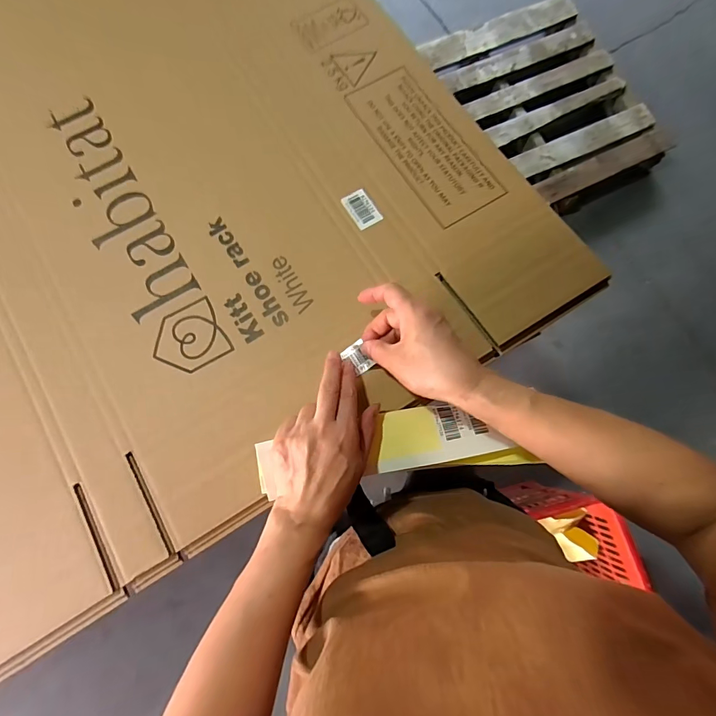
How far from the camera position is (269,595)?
12.40 inches

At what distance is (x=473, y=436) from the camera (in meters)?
0.40

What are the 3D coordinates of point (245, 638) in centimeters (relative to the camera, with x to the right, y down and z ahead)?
(-8.4, 20.8, 29.8)

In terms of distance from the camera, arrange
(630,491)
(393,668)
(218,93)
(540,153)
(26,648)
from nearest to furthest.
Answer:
(393,668) → (630,491) → (26,648) → (218,93) → (540,153)

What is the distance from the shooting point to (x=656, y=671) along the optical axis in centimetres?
18.3

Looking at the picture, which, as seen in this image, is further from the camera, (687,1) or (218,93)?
(687,1)

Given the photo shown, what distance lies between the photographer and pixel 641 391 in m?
1.29

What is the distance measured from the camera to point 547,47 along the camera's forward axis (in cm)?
134.9

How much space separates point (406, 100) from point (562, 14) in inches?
52.12

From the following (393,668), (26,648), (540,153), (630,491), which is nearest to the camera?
(393,668)

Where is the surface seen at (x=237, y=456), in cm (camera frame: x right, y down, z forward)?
(-11.9, 9.7, 39.8)

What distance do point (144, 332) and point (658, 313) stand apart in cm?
141.4

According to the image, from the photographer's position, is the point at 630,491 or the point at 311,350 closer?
the point at 630,491

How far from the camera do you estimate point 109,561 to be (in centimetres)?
36.8

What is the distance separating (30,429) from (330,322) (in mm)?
316

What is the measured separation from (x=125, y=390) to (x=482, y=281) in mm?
389

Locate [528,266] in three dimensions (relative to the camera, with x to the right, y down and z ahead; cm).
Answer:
(18.1, -9.7, 42.5)

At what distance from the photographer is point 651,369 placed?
1267 millimetres

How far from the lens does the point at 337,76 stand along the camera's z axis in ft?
1.64

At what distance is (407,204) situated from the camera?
0.46 m

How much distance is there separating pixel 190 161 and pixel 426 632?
0.51 metres

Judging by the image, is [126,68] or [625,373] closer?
[126,68]

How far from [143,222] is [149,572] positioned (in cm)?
36.6
